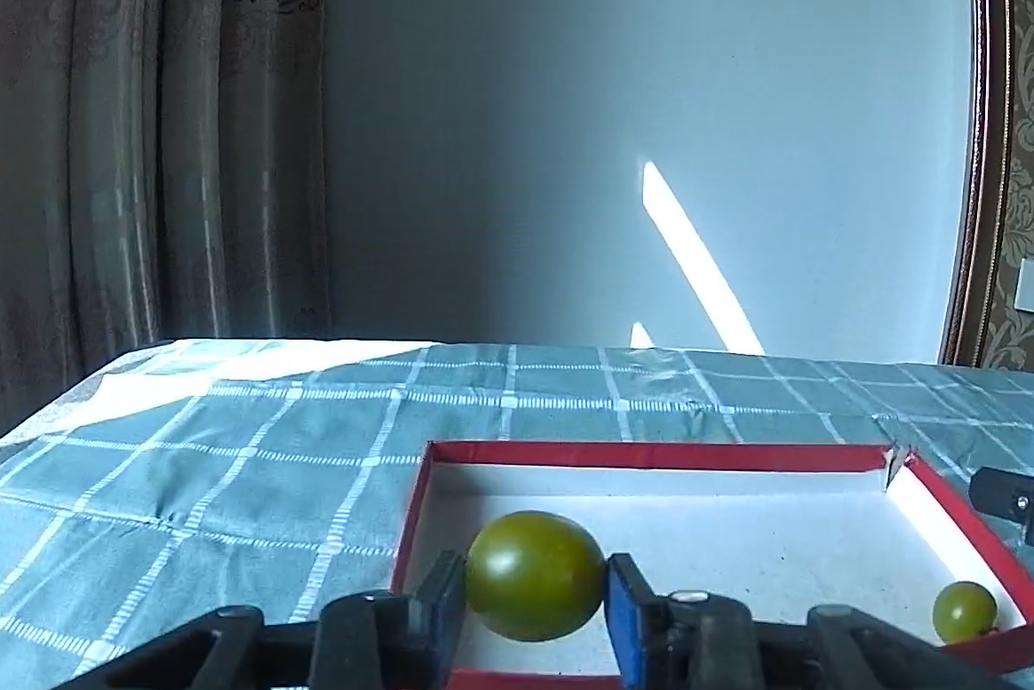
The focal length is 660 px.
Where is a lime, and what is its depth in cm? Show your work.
Location: (536, 571)
Opposite edges: (530, 641), (539, 512)
Size in pixels = sqrt((539 - 530)^2 + (641 - 512)^2) = 129 px
Actual size ≈ 2.8 cm
Distance from the camera = focal length * actual size / size in pixels = 660 * 2.8 / 129 = 14.3 cm
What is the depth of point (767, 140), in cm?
105.4
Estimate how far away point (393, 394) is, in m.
0.54
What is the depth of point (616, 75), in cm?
108.7
